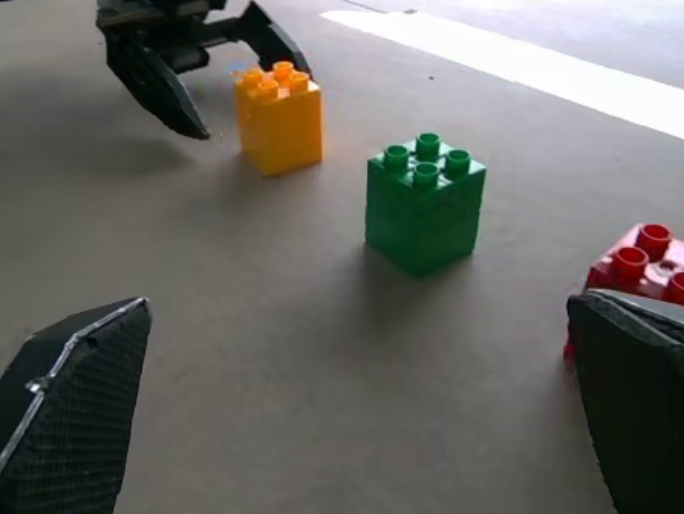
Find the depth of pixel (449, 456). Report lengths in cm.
Maybe 16.6 cm.
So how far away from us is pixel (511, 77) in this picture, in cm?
I'd estimate 35.6 cm.
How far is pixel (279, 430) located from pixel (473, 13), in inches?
Estimated: 14.9 in.
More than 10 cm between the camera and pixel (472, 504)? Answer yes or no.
yes
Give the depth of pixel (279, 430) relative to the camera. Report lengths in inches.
It's 6.8 in away.
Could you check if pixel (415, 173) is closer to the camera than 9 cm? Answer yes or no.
no
